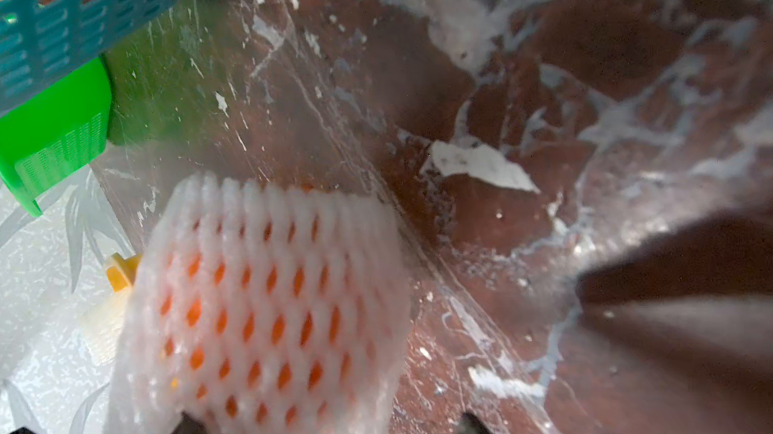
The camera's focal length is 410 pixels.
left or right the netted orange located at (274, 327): Left
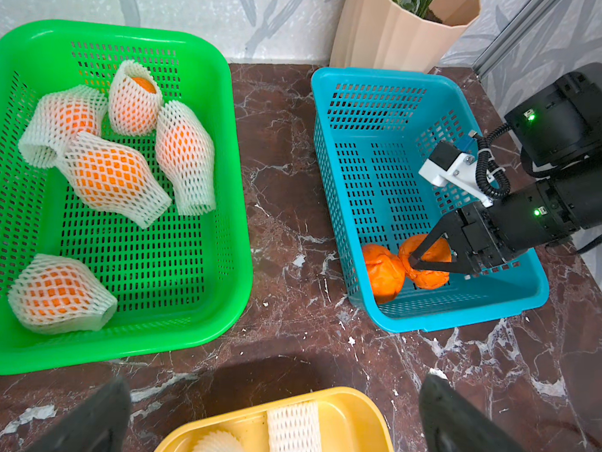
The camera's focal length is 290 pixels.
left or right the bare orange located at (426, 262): Right
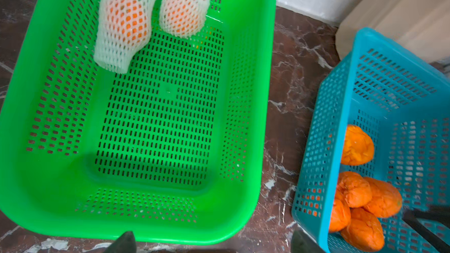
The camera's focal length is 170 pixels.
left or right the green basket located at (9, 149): Left
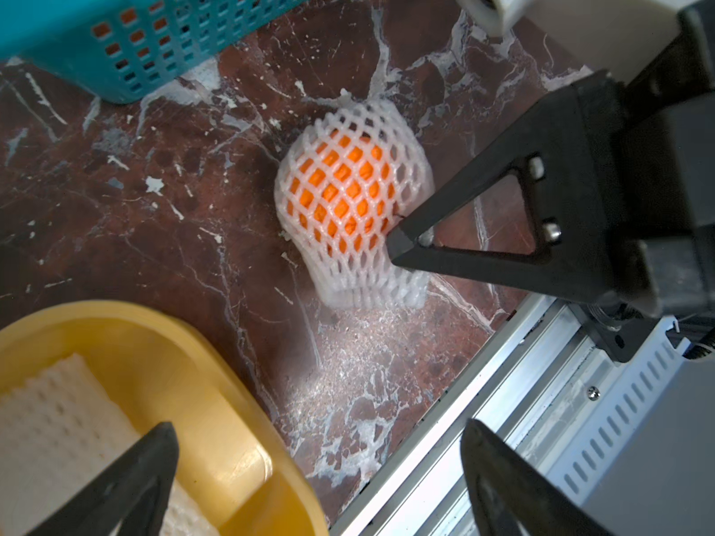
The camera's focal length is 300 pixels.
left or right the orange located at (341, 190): Right
